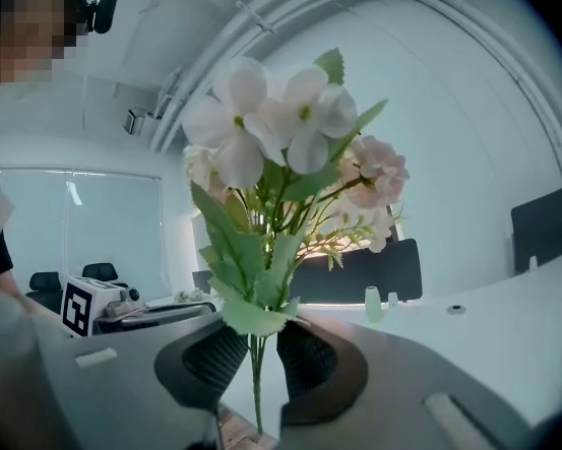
Please tell me the depth of the vase seen at (373,304) as seen from the camera.
Answer: 43.6 cm
What's the depth of the spot at (299,281) in this frame?
Answer: 73.9 cm
How much farther into the scene does the spot at (166,237) lie than the spot at (146,293)?
Answer: 35.4 cm
Estimate, in the real 3D scene, the distance from the vase seen at (373,304) to the spot at (146,293).
Answer: 206.9 cm
What distance separates the spot at (192,324) from the camera?
Answer: 6.5 cm
Please tell me the depth of the spot at (180,198) as seen from the camera.
Answer: 188.0 cm
I'm trying to figure out if the spot at (351,282) or the spot at (159,155) is closer to the camera. Which?
Answer: the spot at (351,282)
